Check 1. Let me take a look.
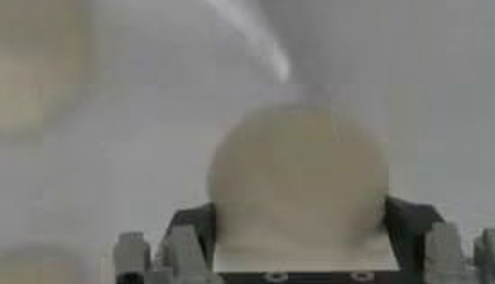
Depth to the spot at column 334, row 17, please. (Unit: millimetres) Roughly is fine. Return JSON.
{"estimate_mm": 374}
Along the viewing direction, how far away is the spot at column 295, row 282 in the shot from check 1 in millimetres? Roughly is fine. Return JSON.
{"estimate_mm": 164}
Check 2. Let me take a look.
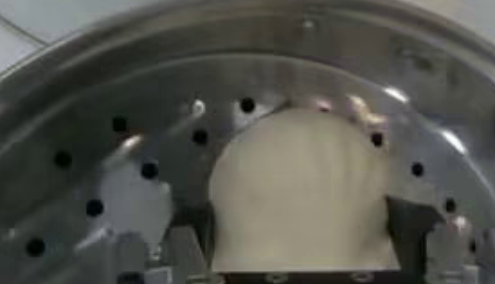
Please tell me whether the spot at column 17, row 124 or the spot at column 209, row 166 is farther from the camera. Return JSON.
{"estimate": "spot at column 209, row 166"}
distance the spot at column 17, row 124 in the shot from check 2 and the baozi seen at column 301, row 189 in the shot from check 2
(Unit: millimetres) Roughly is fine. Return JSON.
{"estimate_mm": 106}
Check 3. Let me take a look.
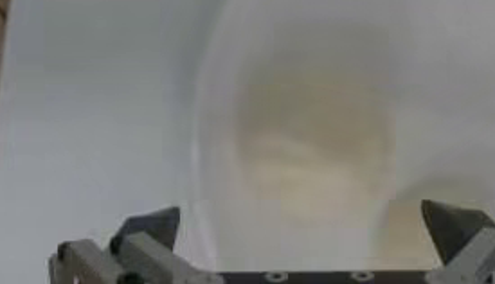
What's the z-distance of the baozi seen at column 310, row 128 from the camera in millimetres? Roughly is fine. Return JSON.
{"estimate_mm": 312}
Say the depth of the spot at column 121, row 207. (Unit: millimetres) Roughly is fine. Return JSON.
{"estimate_mm": 316}
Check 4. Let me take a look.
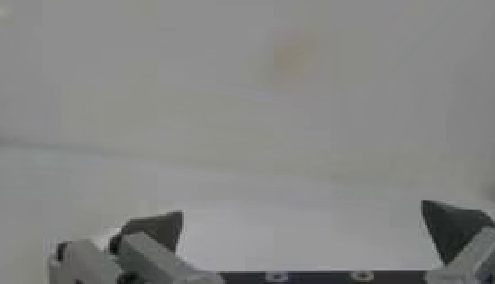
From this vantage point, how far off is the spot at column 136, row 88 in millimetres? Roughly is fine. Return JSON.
{"estimate_mm": 708}
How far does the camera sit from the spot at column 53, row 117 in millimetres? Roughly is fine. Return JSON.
{"estimate_mm": 720}
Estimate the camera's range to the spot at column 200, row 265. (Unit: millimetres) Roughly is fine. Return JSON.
{"estimate_mm": 470}
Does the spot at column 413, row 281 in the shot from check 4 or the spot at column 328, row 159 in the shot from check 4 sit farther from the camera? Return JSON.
{"estimate": "spot at column 328, row 159 in the shot from check 4"}
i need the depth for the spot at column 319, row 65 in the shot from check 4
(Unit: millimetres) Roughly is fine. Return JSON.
{"estimate_mm": 693}
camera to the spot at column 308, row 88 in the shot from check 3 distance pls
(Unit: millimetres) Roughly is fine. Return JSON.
{"estimate_mm": 307}
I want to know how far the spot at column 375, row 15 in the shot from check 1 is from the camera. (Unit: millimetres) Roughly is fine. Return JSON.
{"estimate_mm": 383}
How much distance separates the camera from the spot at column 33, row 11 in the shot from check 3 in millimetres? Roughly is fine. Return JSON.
{"estimate_mm": 293}
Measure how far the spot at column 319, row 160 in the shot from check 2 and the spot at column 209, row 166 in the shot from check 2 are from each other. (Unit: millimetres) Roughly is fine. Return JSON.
{"estimate_mm": 52}
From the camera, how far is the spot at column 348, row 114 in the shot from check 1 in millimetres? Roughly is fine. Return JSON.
{"estimate_mm": 384}
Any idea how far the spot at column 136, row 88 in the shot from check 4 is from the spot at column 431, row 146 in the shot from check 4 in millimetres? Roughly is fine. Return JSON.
{"estimate_mm": 360}
